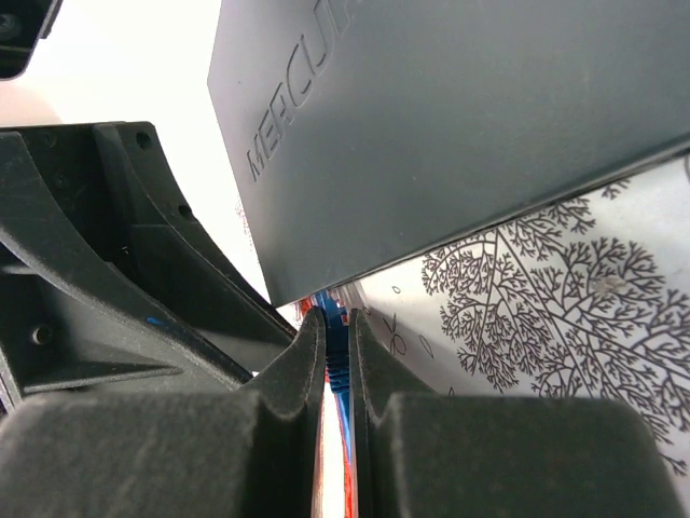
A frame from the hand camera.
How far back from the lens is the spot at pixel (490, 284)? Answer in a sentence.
The spot at pixel (490, 284) appears at a camera distance of 9.8cm.
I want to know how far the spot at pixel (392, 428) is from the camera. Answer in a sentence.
The z-distance from the camera to the spot at pixel (392, 428) is 3.4cm.
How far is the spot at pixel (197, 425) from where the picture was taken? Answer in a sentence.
Relative to the camera, the spot at pixel (197, 425) sits at a depth of 3.2cm.
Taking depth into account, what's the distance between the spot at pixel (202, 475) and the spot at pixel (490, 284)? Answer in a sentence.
Measured point to point, the spot at pixel (202, 475) and the spot at pixel (490, 284) are 8.1cm apart.
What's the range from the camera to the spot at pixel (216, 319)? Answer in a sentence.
Relative to the camera, the spot at pixel (216, 319) sits at a depth of 16.9cm.
